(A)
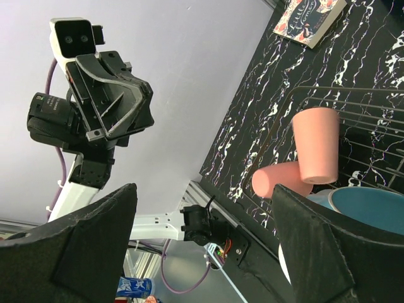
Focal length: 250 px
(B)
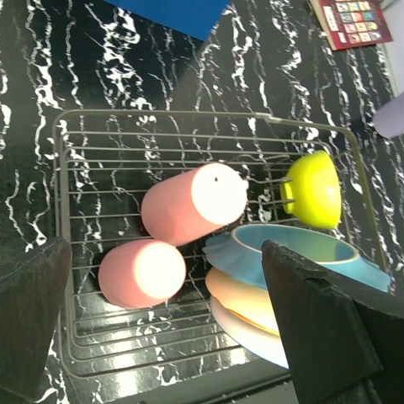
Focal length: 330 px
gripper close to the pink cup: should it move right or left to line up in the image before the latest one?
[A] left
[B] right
[B]
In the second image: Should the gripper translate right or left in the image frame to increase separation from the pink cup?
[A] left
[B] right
[B]
